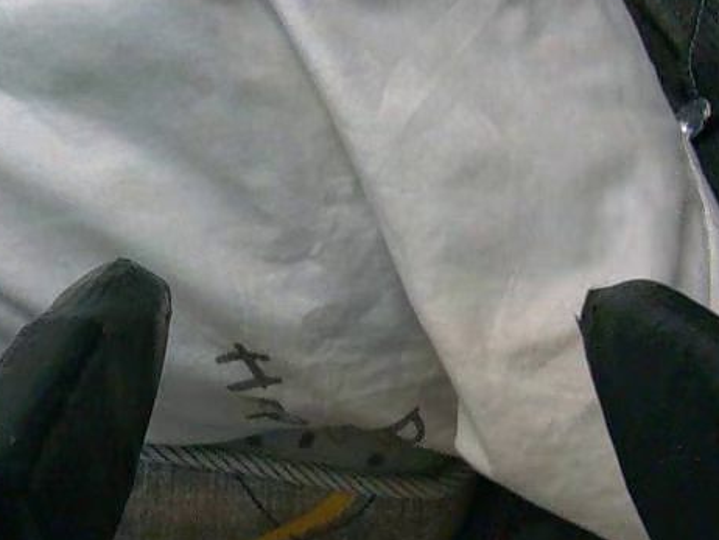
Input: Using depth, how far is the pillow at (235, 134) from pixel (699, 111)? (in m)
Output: 0.186 m
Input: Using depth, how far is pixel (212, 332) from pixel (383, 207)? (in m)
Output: 0.062 m
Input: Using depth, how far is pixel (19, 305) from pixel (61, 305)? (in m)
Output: 0.119 m
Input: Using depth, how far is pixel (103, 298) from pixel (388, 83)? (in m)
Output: 0.111 m
